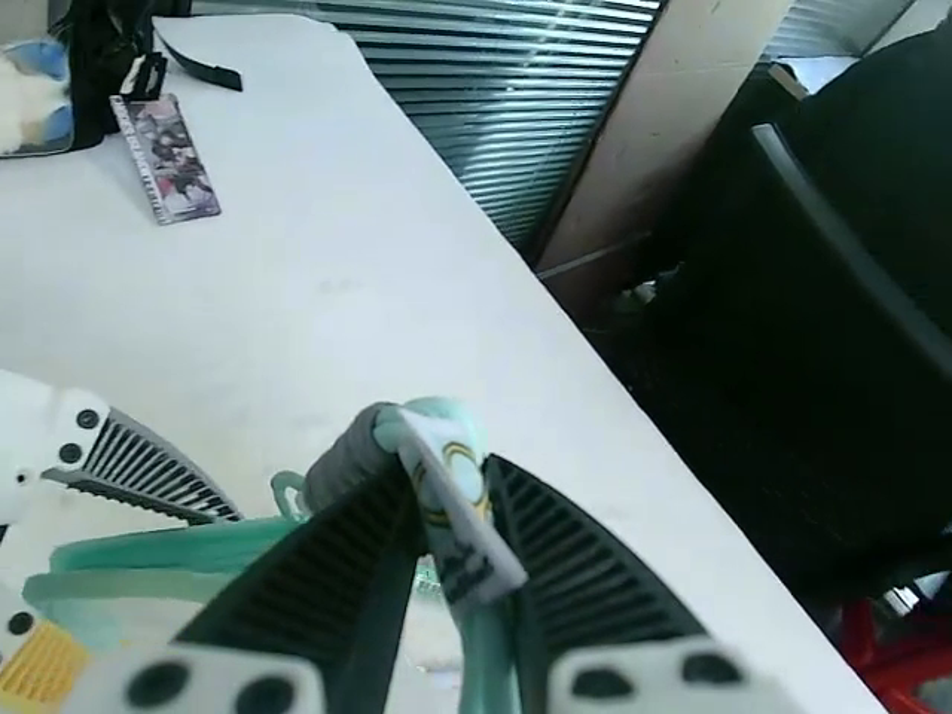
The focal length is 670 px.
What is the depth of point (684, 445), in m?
0.792
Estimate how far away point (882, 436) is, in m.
0.591
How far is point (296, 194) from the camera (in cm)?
56.4
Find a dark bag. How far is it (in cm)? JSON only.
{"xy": [104, 45], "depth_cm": 45.9}
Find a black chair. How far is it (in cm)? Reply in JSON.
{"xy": [833, 299], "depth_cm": 55.8}
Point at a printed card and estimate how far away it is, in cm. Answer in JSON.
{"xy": [167, 156], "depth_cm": 50.1}
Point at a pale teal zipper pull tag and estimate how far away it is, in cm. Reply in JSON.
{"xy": [445, 491], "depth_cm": 11.2}
